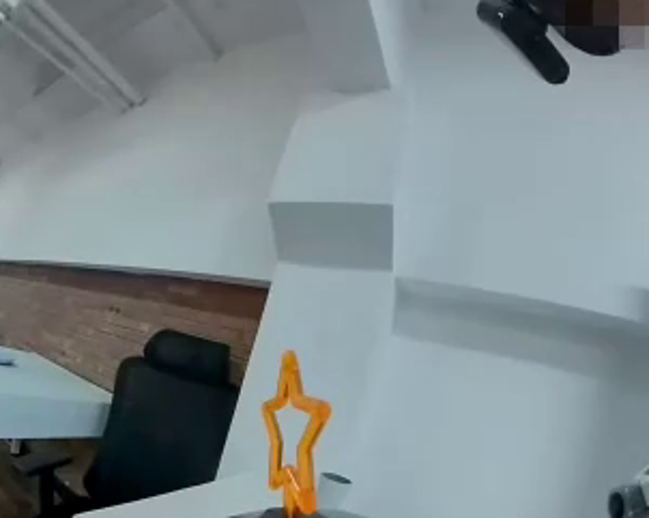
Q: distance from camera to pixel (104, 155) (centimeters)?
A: 214.9
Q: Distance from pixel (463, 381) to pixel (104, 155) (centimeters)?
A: 265.4
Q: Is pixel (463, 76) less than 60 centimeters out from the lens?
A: No.
